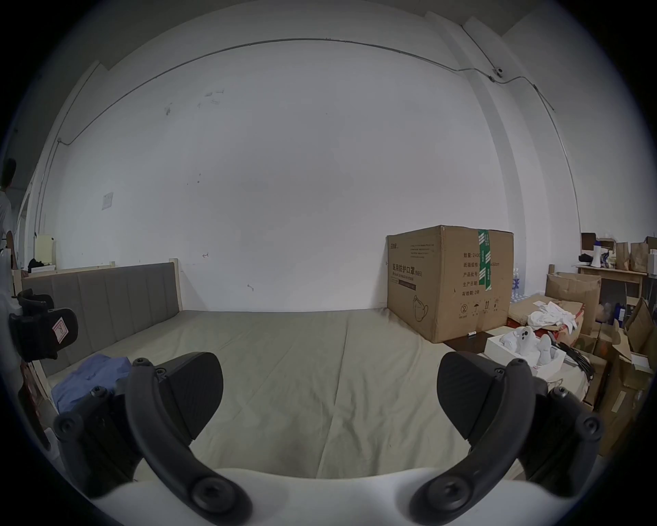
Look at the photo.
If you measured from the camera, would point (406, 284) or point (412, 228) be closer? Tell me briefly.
Looks like point (406, 284).
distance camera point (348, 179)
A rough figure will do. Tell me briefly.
1.2 m or so.
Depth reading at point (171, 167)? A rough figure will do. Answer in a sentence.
Its depth is about 1.1 m.
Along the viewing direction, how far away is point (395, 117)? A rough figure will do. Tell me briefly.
1.2 m from the camera.
